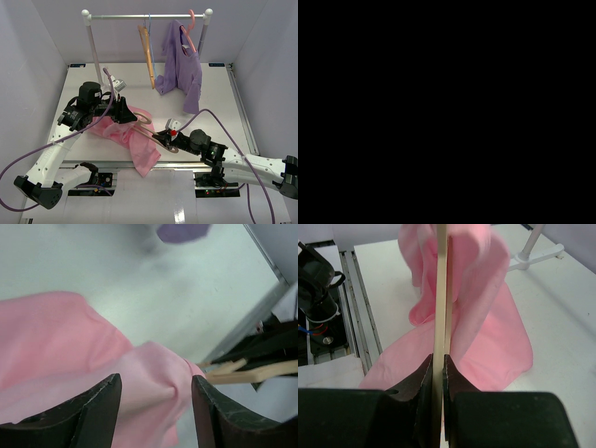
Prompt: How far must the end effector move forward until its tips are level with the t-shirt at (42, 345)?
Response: 179 mm

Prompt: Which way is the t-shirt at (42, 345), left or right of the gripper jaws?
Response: Left

